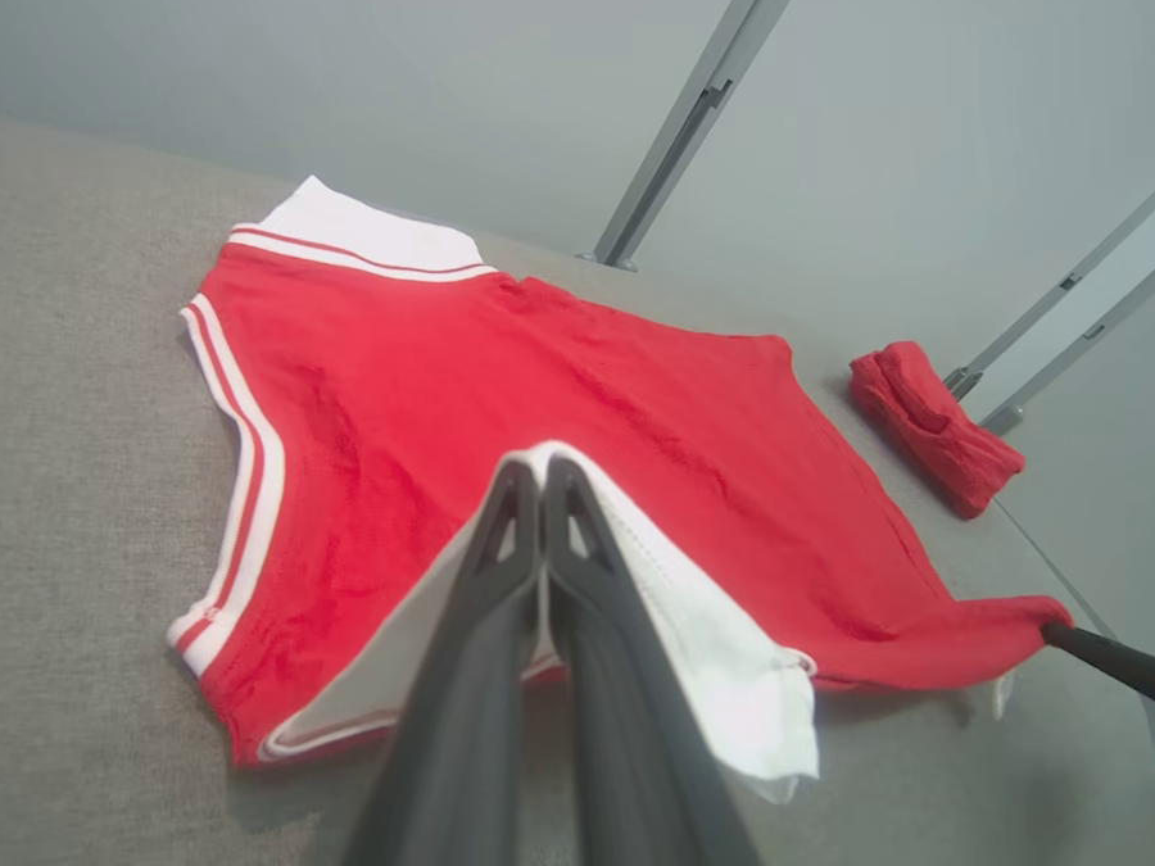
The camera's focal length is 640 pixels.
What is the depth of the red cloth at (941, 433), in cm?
47.2
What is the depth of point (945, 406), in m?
0.512
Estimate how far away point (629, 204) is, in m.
0.860
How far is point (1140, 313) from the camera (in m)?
1.123
